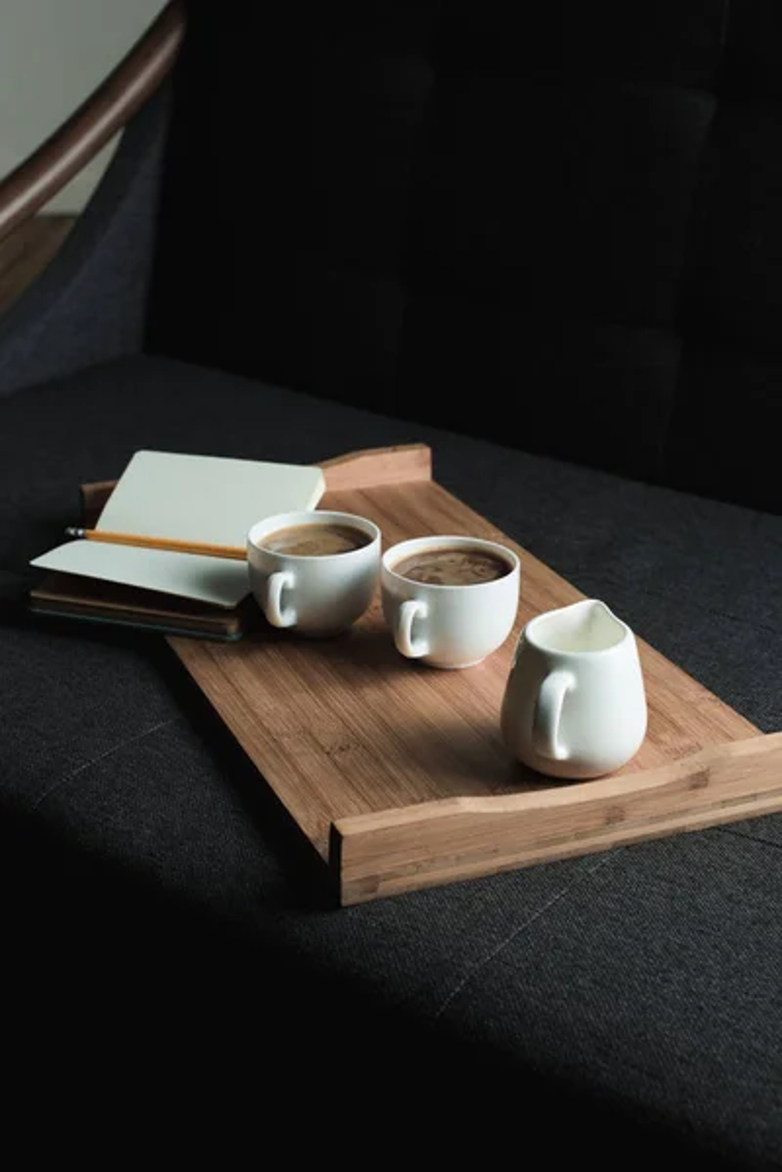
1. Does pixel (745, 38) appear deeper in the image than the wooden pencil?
Yes
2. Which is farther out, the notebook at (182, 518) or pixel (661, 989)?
The notebook at (182, 518)
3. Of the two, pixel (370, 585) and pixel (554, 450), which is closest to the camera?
Pixel (370, 585)
